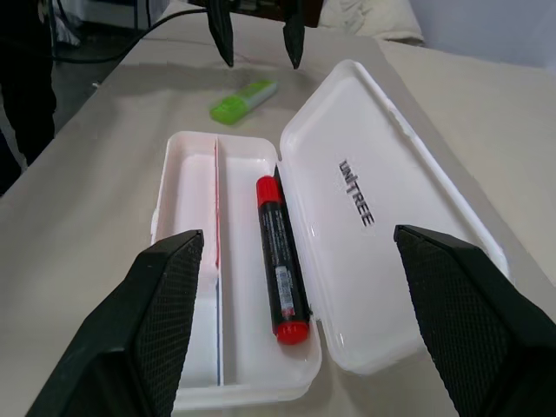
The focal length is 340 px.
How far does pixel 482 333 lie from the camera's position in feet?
0.21

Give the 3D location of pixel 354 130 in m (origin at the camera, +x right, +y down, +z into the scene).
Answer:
(0.052, -0.049, 0.216)

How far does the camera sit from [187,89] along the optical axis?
36.9cm

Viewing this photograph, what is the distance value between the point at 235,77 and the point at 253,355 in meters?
0.33

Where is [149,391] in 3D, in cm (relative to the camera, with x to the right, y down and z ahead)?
(-2.2, 3.3, 6.2)

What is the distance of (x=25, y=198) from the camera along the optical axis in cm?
22.6

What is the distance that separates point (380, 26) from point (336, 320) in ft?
3.38

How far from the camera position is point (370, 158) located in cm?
19.5

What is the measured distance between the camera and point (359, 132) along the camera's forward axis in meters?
0.21

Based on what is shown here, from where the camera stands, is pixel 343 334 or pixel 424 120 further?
pixel 424 120

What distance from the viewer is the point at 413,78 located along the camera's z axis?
0.56 metres

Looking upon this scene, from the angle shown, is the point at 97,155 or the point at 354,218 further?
the point at 97,155

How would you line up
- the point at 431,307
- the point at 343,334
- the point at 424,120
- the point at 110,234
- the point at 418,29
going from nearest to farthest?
1. the point at 431,307
2. the point at 343,334
3. the point at 110,234
4. the point at 424,120
5. the point at 418,29

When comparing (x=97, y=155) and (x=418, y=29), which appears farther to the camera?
(x=418, y=29)

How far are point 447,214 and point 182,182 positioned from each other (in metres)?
0.18

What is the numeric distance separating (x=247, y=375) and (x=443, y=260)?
0.13 meters

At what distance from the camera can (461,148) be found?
1.372 ft

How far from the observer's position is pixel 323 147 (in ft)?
0.78

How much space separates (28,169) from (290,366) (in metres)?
0.23

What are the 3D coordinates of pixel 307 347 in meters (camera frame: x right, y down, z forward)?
(0.018, 0.074, 0.183)

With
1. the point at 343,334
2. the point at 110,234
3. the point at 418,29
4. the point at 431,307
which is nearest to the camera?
the point at 431,307

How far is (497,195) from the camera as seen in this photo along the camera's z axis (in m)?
0.36

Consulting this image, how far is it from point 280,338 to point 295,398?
0.03m
